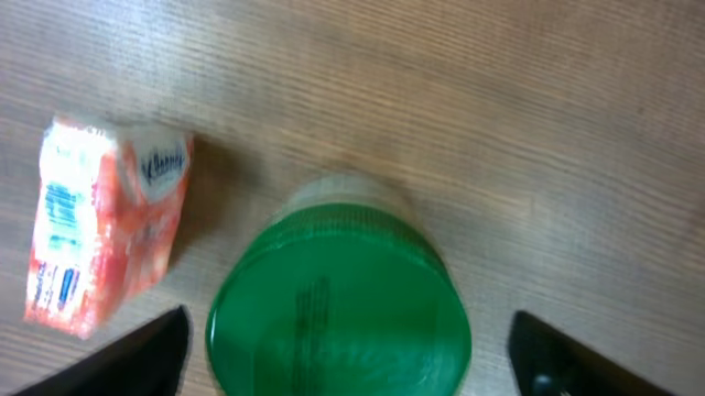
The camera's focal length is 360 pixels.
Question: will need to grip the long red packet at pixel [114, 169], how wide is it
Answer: 5.2 centimetres

